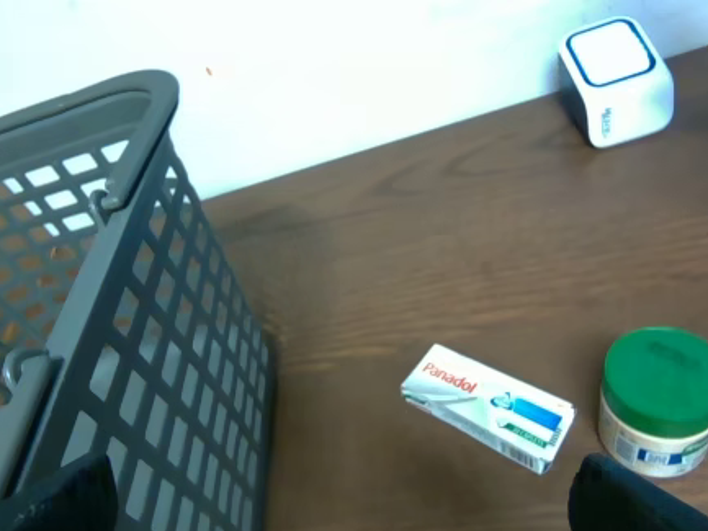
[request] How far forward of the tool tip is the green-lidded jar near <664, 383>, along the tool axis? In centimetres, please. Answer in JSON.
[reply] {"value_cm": 18.3}
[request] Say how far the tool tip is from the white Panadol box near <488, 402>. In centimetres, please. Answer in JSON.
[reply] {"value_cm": 31.9}
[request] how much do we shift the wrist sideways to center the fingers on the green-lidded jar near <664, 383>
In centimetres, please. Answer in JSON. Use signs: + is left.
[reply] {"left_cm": -18.7}
